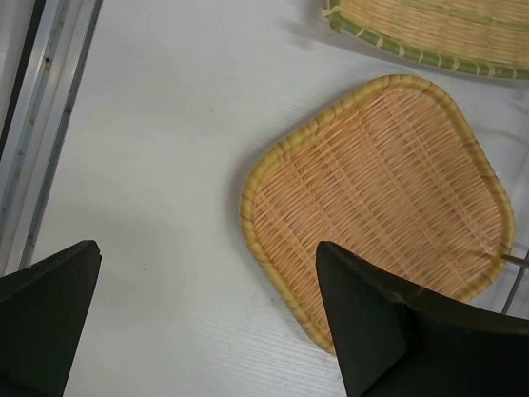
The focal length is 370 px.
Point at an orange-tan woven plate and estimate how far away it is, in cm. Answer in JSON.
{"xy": [388, 177], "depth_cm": 30.6}
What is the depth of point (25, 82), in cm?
32.3
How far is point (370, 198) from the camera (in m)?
0.307
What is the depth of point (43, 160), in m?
0.304
